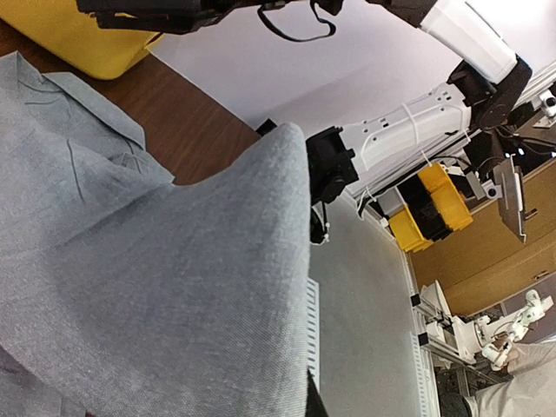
Let me know the depth of point [102, 114].
1. 288 mm 2. 173 mm
Answer: 1. 288 mm
Let me know the depth of point [108, 132].
1. 138 mm 2. 292 mm
Answer: 2. 292 mm
Let me know the depth of point [523, 88].
1. 190 mm 2. 132 mm 3. 272 mm
Answer: 3. 272 mm
Let me know the depth of point [455, 169].
1. 337 mm 2. 684 mm 3. 82 mm 4. 166 mm
Answer: 2. 684 mm
Let me know the depth of point [242, 23].
1. 445 mm 2. 766 mm
Answer: 1. 445 mm
